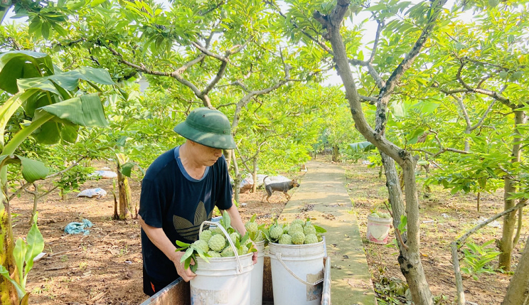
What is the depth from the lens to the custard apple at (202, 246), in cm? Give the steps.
Edge pixels: (192, 243), (208, 250)
True size across the view: about 9.2 cm
Size in the image = sqrt((208 - 192)^2 + (250 - 243)^2) = 17 px
Focal length: about 290 px
Distance from the camera = focal length * true size / size in the image = 290 * 9.2 / 17 = 156.9 cm
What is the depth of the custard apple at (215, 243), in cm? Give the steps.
Edge pixels: (217, 233), (217, 252)
True size across the view: about 10.0 cm
Size in the image = 252 - 233 = 19 px
Distance from the camera = focal length * true size / size in the image = 290 * 10.0 / 19 = 152.6 cm
